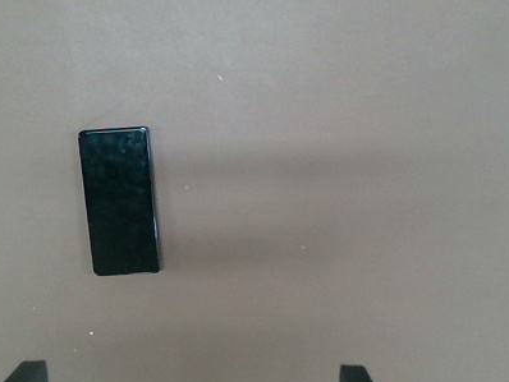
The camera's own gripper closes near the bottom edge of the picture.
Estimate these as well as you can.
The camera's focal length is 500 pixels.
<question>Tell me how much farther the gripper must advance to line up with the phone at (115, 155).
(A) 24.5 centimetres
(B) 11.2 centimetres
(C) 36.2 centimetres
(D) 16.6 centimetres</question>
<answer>C</answer>
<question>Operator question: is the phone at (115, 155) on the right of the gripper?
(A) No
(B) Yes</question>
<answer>A</answer>
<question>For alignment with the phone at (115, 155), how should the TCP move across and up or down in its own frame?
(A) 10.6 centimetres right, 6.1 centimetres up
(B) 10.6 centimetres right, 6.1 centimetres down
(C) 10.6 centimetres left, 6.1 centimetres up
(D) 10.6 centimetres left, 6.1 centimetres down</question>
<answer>C</answer>
